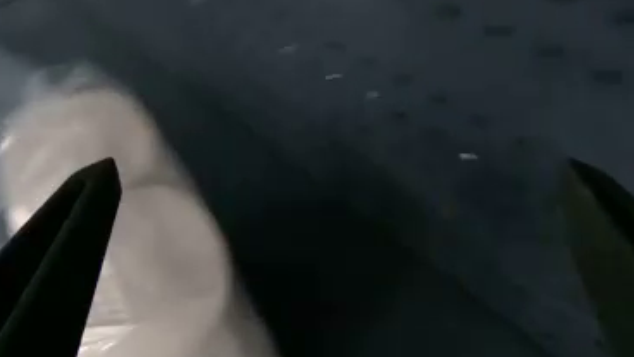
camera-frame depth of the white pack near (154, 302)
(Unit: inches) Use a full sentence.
The range from the camera to the white pack near (154, 302) is 7.9 inches.
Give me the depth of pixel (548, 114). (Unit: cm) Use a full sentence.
Looking through the camera, pixel (548, 114) is about 26.8 centimetres away.
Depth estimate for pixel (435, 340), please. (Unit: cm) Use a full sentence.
Pixel (435, 340) has a depth from the camera of 35.0 centimetres.
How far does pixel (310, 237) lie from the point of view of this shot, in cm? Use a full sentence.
The camera sees pixel (310, 237) at a depth of 41.6 centimetres.
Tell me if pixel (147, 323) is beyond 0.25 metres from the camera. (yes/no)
no
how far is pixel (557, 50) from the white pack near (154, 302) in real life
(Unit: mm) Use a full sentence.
The real-world distance between the white pack near (154, 302) and pixel (557, 50) is approximately 196 millimetres.
